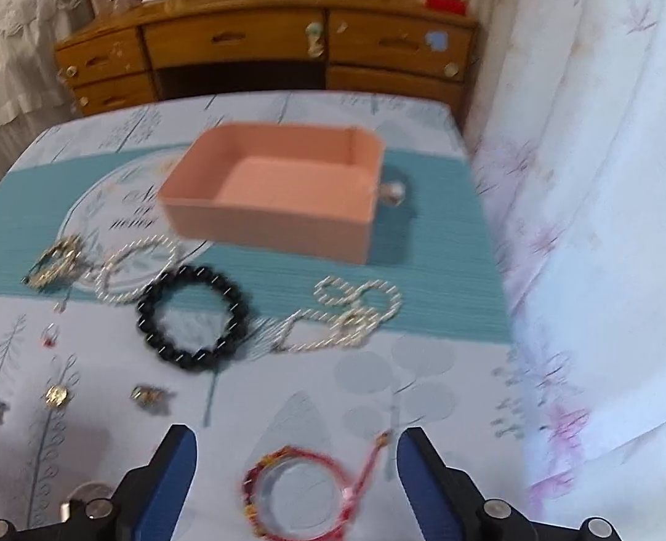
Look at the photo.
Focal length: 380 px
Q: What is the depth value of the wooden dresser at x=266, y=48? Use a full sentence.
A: The wooden dresser at x=266, y=48 is at a depth of 0.843 metres.
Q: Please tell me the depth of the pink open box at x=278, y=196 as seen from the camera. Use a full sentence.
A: The image puts the pink open box at x=278, y=196 at a depth of 0.353 metres.
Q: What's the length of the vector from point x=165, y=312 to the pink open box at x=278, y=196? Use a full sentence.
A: The distance of point x=165, y=312 from the pink open box at x=278, y=196 is about 0.151 metres.
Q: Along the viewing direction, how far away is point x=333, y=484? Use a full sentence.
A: The image puts point x=333, y=484 at a depth of 0.200 metres.
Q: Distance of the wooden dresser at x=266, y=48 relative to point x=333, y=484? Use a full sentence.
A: Going straight from point x=333, y=484 to the wooden dresser at x=266, y=48 covers 0.967 metres.
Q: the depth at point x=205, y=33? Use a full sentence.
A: The distance from the camera to point x=205, y=33 is 0.813 metres.
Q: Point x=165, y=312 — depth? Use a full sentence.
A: The distance between the lens and point x=165, y=312 is 0.273 metres.
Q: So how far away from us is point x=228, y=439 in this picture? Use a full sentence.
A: From the lens, point x=228, y=439 is about 0.215 metres away.
